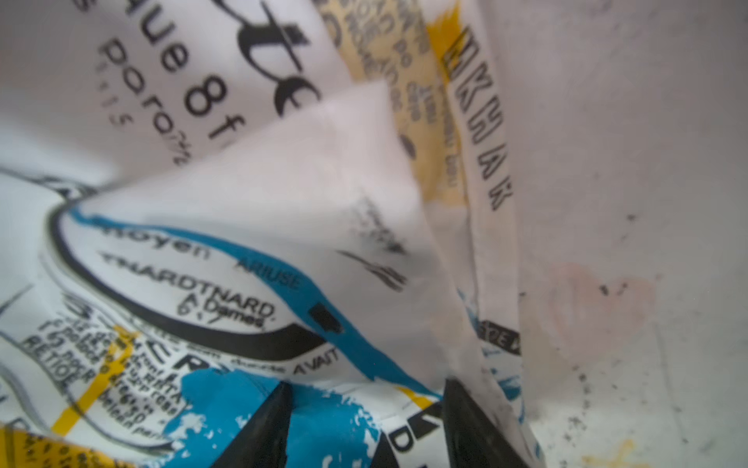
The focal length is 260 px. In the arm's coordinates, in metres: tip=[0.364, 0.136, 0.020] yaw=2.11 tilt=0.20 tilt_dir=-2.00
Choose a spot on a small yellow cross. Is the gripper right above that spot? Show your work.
Small yellow cross: pixel (627, 447)
Where the gripper would land: (363, 397)
Gap right in the picture: about 0.101 m
Gap up in the picture: about -0.021 m
Picture right, in the arm's axes = (cos(yaw), sin(yaw)) = (cos(2.11), sin(2.11)) = (-0.513, 0.858)
Picture up, in the arm's axes = (-sin(yaw), cos(yaw)) = (-0.858, -0.513)
Move = gap right * picture right + gap up * picture up = 0.101 * (-0.513, 0.858) + (-0.021) * (-0.858, -0.513) = (-0.034, 0.097) m
Target = tip + move = (0.364, 0.136) + (-0.034, 0.097) = (0.330, 0.233) m
Distance to move = sqrt((-0.034)^2 + 0.097^2) = 0.103 m
Lined up (within 0.02 m)? 0.103 >= 0.02, so no
